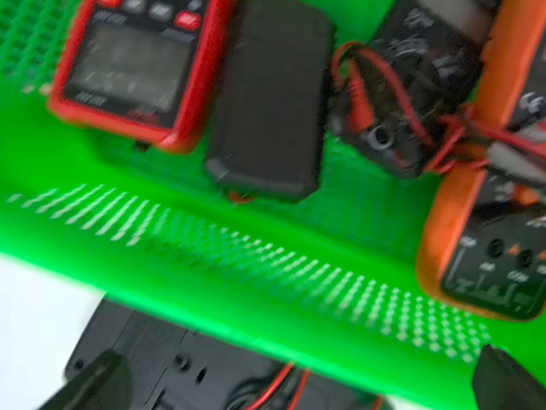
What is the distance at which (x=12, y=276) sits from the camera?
0.260m

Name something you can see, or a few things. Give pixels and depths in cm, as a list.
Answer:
- dark green face-down multimeter (224, 398): 22.0 cm

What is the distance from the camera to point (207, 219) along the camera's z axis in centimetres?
23.0

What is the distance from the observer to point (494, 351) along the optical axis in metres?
0.092

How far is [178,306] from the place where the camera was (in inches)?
6.25

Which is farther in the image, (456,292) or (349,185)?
(349,185)

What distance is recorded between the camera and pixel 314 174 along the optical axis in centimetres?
20.6

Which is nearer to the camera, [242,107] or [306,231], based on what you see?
[242,107]

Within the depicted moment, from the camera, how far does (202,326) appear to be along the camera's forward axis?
15.8 cm

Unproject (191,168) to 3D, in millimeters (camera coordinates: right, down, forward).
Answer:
(-51, -23, 242)

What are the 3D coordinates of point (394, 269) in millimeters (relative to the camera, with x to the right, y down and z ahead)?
(78, 36, 240)

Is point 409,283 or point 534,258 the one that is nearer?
point 534,258

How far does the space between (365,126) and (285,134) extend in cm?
4.5

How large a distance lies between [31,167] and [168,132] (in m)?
0.069

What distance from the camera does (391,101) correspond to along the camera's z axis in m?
0.202

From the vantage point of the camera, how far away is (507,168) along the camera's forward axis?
0.165 m

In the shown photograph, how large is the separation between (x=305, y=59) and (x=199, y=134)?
7.4 cm

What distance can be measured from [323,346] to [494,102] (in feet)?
0.439
